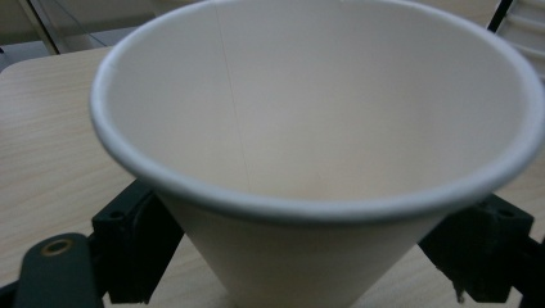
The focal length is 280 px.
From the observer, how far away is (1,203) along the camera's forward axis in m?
0.170

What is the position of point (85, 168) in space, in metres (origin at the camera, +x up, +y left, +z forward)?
(-0.010, 0.129, 0.191)

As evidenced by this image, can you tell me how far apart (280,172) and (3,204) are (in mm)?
177

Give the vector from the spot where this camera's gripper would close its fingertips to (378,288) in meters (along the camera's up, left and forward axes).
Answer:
(-0.055, -0.040, 0.016)

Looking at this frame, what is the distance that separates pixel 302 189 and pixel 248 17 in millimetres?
71

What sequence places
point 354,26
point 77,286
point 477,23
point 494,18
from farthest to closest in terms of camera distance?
point 477,23 → point 494,18 → point 354,26 → point 77,286

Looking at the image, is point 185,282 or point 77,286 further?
point 185,282

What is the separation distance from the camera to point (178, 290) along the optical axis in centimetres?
13.0

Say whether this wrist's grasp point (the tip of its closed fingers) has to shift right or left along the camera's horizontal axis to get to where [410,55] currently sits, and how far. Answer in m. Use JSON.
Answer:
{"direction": "right", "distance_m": 0.035}

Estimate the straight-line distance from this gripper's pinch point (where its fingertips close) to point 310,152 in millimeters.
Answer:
10

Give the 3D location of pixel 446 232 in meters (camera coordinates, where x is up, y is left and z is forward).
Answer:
(-0.021, -0.047, 0.075)

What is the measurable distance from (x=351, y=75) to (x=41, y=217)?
0.186 meters

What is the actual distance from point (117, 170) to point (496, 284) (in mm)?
202

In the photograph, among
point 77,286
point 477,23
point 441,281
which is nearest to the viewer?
point 77,286

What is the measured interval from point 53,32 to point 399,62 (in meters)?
1.605

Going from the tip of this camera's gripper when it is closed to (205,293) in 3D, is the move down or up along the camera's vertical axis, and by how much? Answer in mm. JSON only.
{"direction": "down", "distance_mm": 57}

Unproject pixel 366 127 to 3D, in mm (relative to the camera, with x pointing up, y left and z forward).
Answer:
(9, -32, 95)

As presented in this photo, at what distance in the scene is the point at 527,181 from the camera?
0.568ft

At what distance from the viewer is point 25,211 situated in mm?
165

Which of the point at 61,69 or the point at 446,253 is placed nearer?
the point at 446,253

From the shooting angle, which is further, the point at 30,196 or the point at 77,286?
the point at 30,196

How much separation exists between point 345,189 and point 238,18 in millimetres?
75

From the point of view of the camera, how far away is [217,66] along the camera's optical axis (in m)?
0.102

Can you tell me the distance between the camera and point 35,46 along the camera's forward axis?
147.6 centimetres

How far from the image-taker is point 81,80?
28.5 centimetres

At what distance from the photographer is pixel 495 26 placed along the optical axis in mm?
212

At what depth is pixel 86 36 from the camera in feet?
4.485
